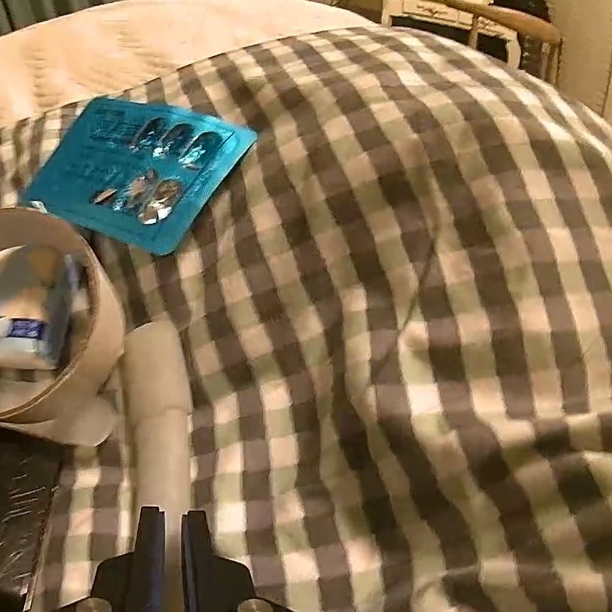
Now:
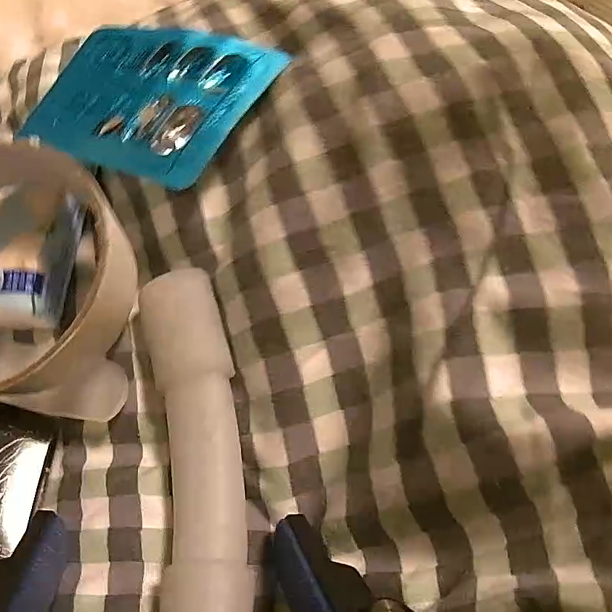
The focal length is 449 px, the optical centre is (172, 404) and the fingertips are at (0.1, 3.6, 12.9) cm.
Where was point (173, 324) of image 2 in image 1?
[142, 368]
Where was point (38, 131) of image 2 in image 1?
[41, 197]
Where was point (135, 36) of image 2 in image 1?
[126, 110]
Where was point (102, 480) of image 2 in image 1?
[89, 496]
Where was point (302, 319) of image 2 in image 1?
[266, 361]
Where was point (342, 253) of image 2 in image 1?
[296, 307]
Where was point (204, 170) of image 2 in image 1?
[182, 238]
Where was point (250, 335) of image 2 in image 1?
[222, 375]
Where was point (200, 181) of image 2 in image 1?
[179, 247]
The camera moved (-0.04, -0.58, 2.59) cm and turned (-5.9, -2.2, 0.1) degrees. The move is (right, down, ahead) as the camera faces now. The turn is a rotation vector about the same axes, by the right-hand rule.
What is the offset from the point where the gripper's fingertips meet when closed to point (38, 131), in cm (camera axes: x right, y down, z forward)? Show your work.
Match in image 1: (41, 197)
Lens distortion: too large to triangulate
Depth by eye ~ 14.4 cm
Right of the camera ~ -5.2 cm
Down from the camera ~ -10.5 cm
Offset = (right, down, depth) - fingertips = (-5.2, -10.5, 14.4) - (0.1, 3.6, 12.9) = (-5.3, -14.1, 1.5) cm
Would the fingertips close on that exact spot? no
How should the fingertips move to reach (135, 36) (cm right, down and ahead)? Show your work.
Match in image 1: (126, 110)
Lens distortion: too large to triangulate
Depth by eye ~ 13.1 cm
Right of the camera ~ -1.4 cm
Down from the camera ~ -14.4 cm
Offset = (right, down, depth) - fingertips = (-1.4, -14.4, 13.1) - (0.1, 3.6, 12.9) = (-1.5, -18.0, 0.2) cm
Would the fingertips close on that exact spot? no
